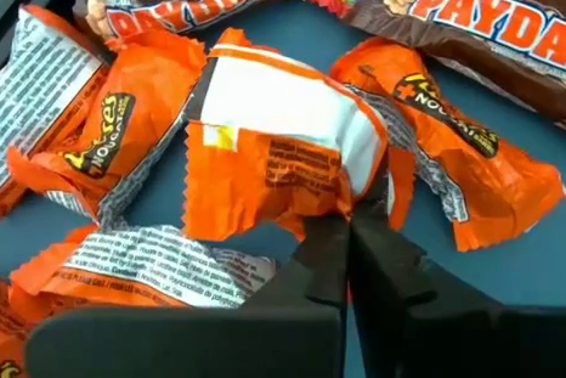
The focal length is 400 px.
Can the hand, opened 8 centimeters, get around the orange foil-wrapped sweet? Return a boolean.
true
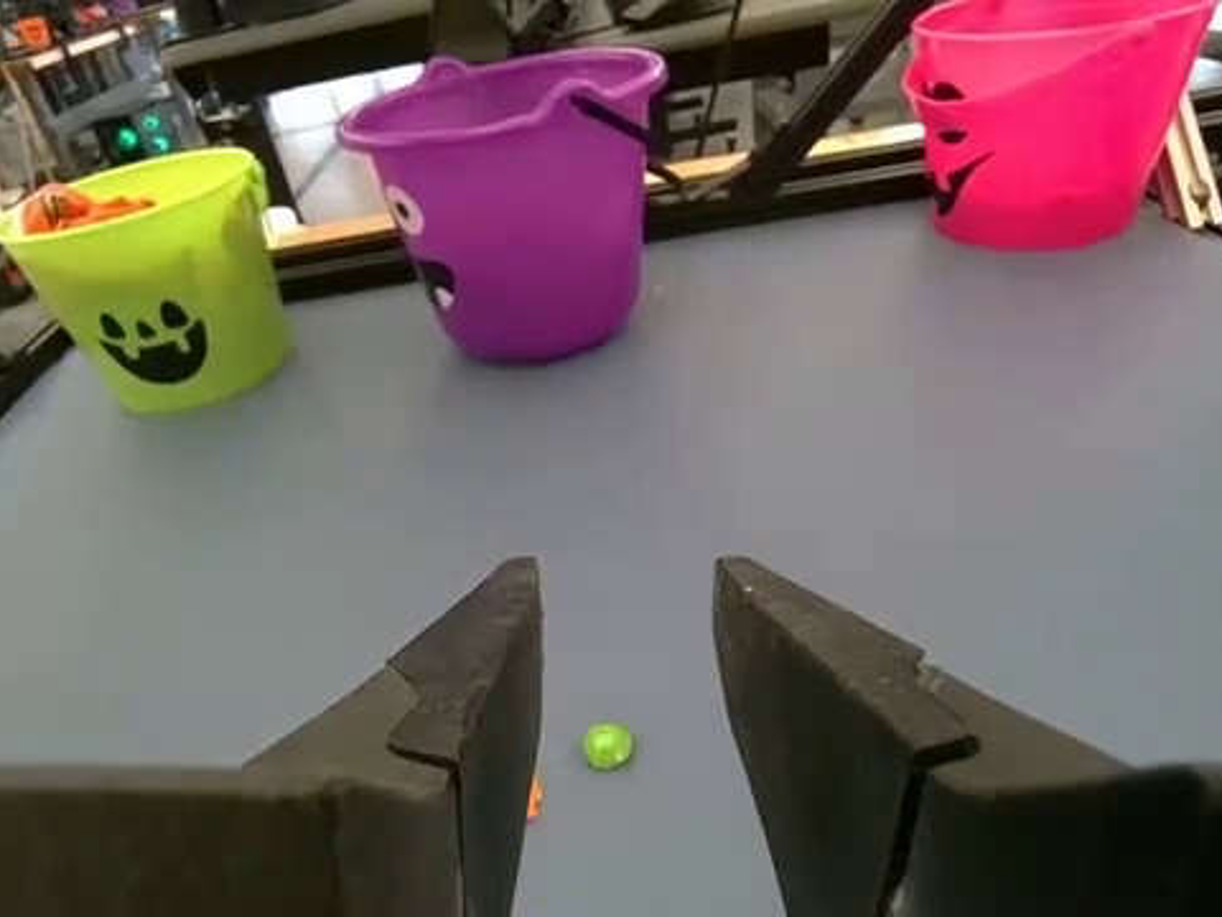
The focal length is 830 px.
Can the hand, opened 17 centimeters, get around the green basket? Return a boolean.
true
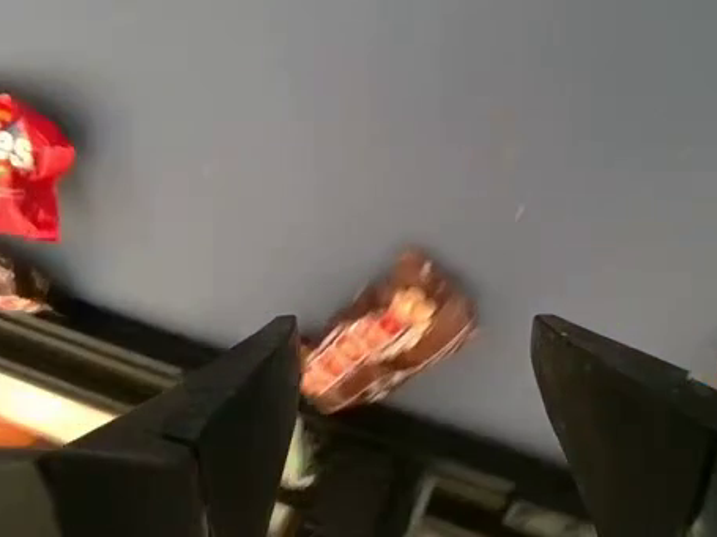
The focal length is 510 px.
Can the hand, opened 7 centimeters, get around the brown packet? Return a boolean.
true
